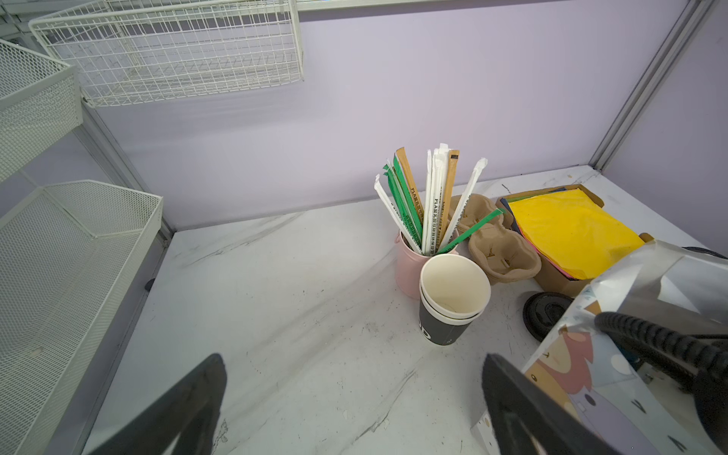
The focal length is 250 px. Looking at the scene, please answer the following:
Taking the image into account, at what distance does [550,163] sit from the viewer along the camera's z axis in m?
0.734

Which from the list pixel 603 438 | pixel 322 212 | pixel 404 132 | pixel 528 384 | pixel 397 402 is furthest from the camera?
pixel 322 212

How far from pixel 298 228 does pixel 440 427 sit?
1.429 feet

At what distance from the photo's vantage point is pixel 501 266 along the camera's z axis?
0.488 metres

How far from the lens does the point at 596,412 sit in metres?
0.150

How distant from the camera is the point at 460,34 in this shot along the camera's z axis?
48.0 cm

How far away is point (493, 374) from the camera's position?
0.092m

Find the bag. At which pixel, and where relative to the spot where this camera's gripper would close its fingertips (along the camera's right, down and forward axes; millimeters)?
(591,377), offset (139, 35, 56)

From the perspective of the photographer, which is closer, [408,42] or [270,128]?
[408,42]

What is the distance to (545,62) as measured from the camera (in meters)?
0.545

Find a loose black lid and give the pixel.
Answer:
(545, 315)

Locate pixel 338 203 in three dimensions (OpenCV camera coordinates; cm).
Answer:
(-5.4, -5.2, 68.3)

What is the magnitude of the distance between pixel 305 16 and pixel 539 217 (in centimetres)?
55.7

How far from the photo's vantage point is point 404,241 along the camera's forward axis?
427 millimetres

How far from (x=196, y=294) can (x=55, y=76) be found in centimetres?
35.4

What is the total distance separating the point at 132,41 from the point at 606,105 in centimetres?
100.3

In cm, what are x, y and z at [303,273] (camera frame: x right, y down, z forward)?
(-10.9, 9.2, 51.0)

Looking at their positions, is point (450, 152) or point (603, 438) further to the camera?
point (450, 152)

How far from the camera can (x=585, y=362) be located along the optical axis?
6.09 inches
